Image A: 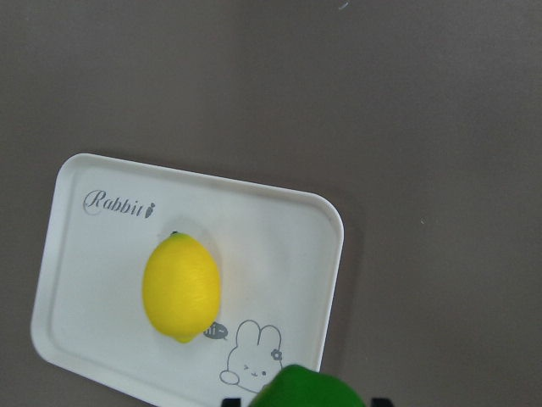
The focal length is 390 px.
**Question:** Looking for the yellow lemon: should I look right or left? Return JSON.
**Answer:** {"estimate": "left"}

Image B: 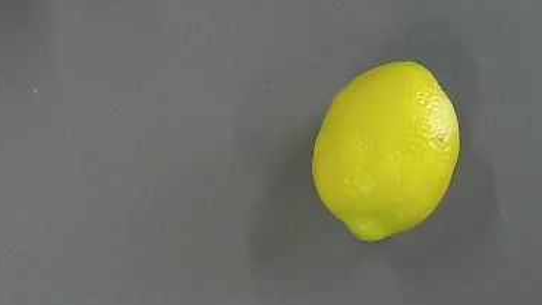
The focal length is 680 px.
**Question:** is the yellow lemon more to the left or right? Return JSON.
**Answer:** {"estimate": "right"}

